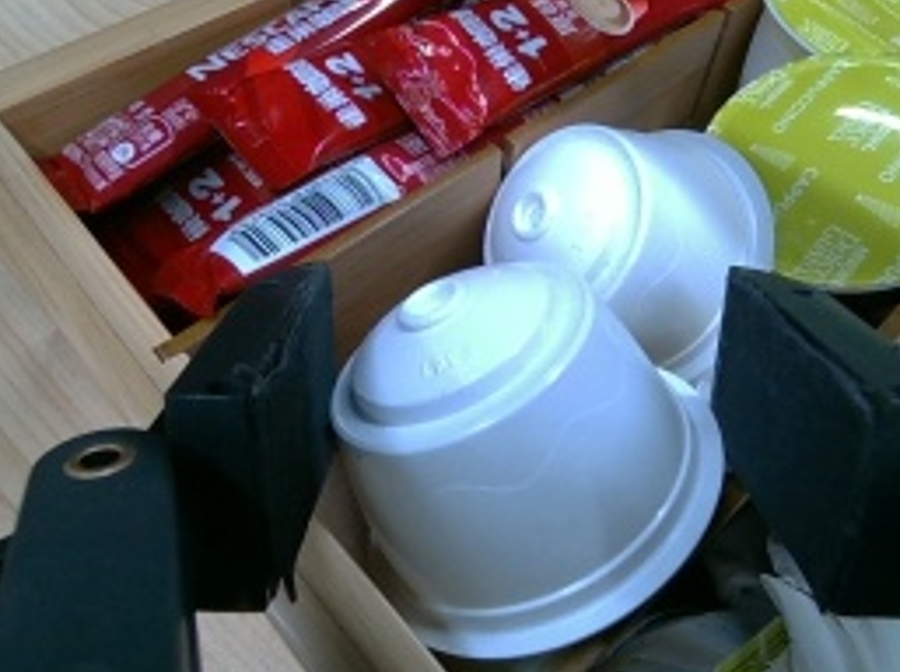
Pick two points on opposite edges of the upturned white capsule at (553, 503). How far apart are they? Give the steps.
True size ≈ 4.4 cm
Edges: (461, 274), (603, 628)
Size in the image = √((603 − 461)² + (628 − 274)²) = 381 px
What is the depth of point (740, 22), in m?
0.176
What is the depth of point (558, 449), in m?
0.078
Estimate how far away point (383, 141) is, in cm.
14.4
